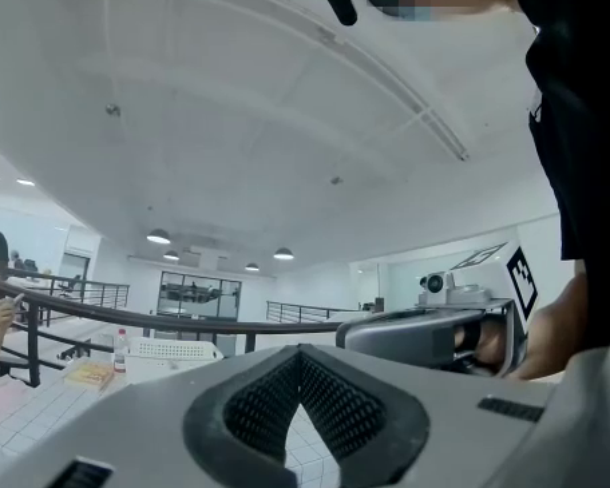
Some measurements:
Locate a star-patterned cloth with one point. I can't spot any star-patterned cloth.
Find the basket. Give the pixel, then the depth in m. <171, 352>, 0.69 m
